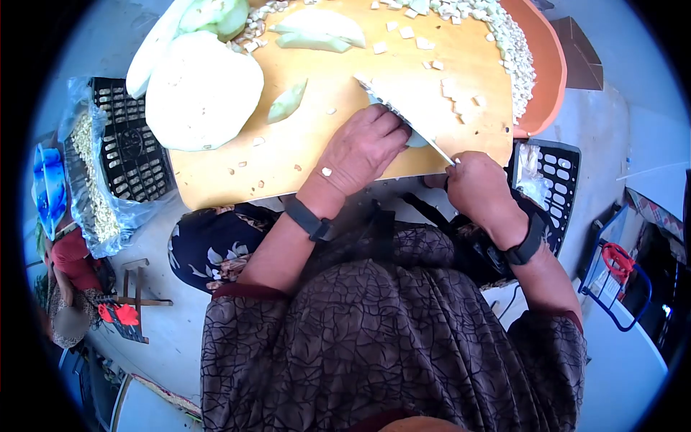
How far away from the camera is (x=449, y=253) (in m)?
0.34

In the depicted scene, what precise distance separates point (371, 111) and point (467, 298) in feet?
0.82

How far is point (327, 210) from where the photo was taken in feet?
0.90

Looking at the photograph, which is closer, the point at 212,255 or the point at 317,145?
the point at 212,255

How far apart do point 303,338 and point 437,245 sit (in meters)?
0.25

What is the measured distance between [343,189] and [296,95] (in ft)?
0.46

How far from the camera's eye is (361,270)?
25.3cm

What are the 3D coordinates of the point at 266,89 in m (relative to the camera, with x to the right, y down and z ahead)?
(-0.136, -0.184, 0.249)

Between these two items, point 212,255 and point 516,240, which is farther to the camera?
point 212,255

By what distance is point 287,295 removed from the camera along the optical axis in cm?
25.7

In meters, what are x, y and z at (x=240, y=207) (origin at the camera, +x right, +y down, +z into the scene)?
(-0.188, -0.020, 0.299)

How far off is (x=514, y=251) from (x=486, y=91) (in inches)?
10.63

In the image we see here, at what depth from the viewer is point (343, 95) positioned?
0.876ft

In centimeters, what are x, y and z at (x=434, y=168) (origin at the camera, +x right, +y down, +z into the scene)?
(11.3, -8.3, 33.5)

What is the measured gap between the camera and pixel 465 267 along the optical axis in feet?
1.18

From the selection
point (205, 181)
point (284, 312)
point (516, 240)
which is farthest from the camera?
point (205, 181)

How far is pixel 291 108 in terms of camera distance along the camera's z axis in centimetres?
25.1

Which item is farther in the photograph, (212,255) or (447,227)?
(447,227)

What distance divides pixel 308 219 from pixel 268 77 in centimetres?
21.3

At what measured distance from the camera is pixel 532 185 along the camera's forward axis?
0.59 meters

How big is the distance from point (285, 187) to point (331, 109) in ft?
0.43

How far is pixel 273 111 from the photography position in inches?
9.24

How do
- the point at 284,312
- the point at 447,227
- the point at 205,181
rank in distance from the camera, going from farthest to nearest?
the point at 447,227 → the point at 205,181 → the point at 284,312
